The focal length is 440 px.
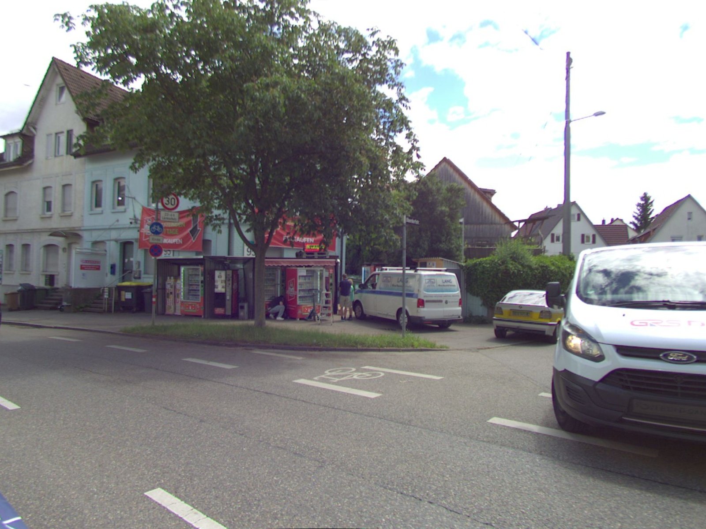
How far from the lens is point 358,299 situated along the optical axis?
1724cm

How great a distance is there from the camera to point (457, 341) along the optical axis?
489 inches

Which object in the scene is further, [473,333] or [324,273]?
[324,273]

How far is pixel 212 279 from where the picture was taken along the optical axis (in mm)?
16968

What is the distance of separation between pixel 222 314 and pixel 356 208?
27.3 ft

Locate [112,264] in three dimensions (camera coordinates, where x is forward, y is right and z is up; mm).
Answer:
(20870, -11778, 3)

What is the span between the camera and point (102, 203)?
21246 mm

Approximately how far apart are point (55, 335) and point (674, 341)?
1452cm

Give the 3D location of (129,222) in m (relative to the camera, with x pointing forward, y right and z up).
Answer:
(20.42, -10.66, 1.93)

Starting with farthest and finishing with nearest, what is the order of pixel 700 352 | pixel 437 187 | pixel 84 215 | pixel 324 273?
pixel 84 215 > pixel 437 187 > pixel 324 273 > pixel 700 352

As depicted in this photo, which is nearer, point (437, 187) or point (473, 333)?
point (473, 333)

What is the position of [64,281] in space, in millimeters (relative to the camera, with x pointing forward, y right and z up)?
(22301, -15172, -896)

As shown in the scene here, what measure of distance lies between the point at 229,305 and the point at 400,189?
8345mm

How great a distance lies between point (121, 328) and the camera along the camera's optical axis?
46.1ft

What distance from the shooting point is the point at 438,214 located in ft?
63.1

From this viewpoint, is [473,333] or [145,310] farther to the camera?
[145,310]

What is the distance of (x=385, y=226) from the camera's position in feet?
33.8

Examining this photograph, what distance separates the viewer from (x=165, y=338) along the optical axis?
11780 millimetres

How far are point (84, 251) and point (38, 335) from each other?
35.5 feet

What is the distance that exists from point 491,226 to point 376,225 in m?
17.9

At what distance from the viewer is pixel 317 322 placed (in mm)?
16601

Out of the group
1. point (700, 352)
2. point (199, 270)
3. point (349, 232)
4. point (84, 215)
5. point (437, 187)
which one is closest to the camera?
point (700, 352)

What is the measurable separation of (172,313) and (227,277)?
3159mm
